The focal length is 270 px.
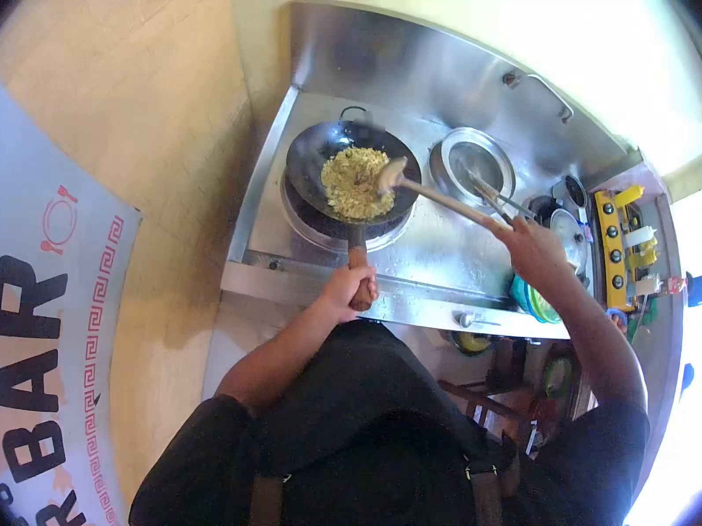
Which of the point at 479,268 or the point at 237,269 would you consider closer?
the point at 237,269

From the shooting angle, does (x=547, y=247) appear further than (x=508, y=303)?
No

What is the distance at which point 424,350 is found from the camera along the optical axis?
1.460 meters

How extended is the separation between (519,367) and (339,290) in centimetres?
135.0

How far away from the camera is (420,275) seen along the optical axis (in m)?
0.765

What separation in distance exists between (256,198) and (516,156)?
1.023 m

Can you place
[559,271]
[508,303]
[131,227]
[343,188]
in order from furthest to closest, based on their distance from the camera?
[508,303] > [343,188] > [131,227] > [559,271]

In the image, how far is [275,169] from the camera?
0.767 metres

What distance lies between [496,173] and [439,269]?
1.441ft

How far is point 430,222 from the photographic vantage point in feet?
2.607

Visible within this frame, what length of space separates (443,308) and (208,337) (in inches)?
42.46

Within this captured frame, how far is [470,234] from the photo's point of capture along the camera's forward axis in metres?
0.797

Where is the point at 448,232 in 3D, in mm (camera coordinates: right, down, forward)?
(299, -94, 794)

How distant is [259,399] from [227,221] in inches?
40.82

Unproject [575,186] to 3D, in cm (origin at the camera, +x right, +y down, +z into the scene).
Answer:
(102.2, -34.3, 88.3)

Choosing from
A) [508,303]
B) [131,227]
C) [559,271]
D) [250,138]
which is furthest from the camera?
[250,138]

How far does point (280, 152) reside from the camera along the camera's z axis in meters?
0.775

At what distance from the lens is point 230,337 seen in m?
1.040

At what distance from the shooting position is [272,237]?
0.737 metres

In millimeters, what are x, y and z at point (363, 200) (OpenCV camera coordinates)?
(33, -160, 685)

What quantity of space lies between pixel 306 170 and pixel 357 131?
0.236 m

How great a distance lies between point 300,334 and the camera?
0.418 meters
